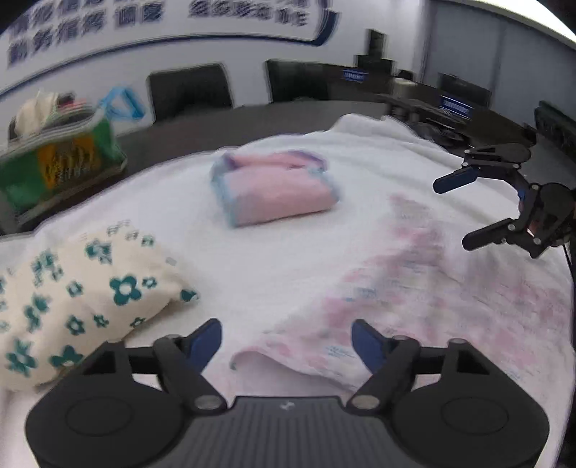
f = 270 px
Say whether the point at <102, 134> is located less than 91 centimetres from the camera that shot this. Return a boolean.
true
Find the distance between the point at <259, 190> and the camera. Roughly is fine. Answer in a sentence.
Relative to the camera, the point at <259, 190> sits at a depth of 32 centimetres.
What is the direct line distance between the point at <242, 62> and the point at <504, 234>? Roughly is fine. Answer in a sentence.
Measured point to point, the point at <242, 62> and the point at <504, 234> are 278 centimetres apart.
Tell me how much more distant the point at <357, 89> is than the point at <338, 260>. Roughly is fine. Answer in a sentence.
Depth-wise, the point at <357, 89> exceeds the point at <338, 260> by 198 centimetres.
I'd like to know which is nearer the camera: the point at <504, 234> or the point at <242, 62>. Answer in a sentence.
Measured from the camera, the closer of the point at <504, 234> and the point at <242, 62> is the point at <504, 234>.
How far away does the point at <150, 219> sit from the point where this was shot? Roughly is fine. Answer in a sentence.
The camera depth at the point at <150, 219> is 32 centimetres.
